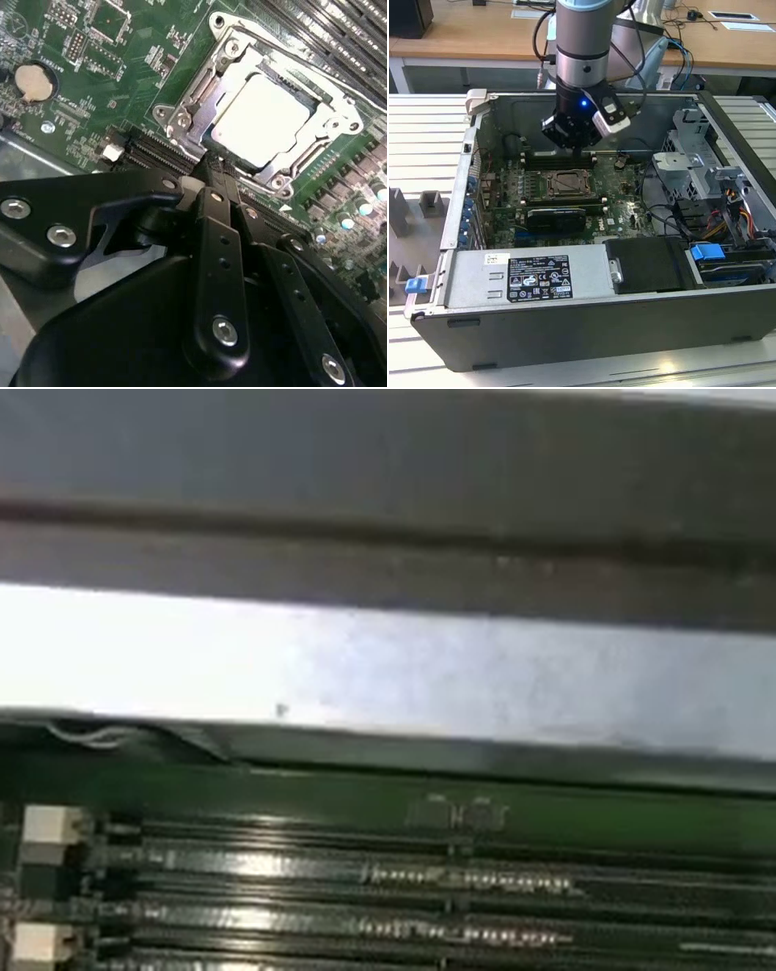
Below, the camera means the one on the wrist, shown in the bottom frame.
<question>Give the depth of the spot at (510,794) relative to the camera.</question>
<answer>The camera is 20.2 centimetres from the spot at (510,794).</answer>
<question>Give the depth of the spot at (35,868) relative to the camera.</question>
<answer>The camera is 19.5 centimetres from the spot at (35,868).</answer>
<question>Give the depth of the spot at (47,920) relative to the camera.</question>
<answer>The camera is 19.7 centimetres from the spot at (47,920).</answer>
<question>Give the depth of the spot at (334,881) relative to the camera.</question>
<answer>The camera is 20.4 centimetres from the spot at (334,881).</answer>
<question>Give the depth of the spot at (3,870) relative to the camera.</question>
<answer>The camera is 21.4 centimetres from the spot at (3,870).</answer>
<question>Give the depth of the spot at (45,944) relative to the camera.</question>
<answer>The camera is 19.2 centimetres from the spot at (45,944).</answer>
